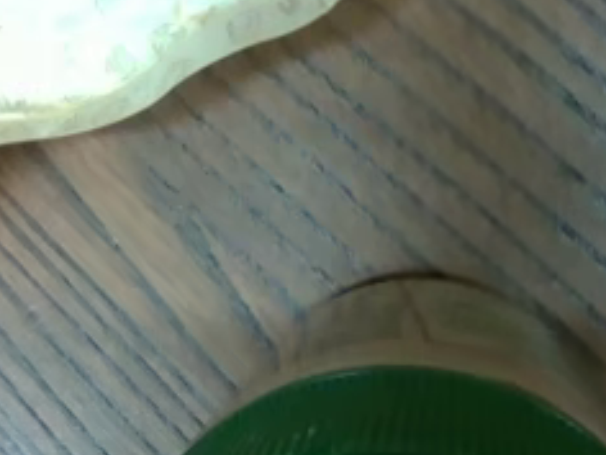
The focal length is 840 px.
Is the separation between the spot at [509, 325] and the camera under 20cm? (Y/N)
Y
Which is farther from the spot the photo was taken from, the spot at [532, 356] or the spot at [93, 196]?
spot at [93, 196]
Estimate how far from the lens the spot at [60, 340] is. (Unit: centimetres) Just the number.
16.7
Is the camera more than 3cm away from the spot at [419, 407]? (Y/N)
Y
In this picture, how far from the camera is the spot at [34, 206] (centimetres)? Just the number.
16.5
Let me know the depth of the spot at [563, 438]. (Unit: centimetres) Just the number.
8.0
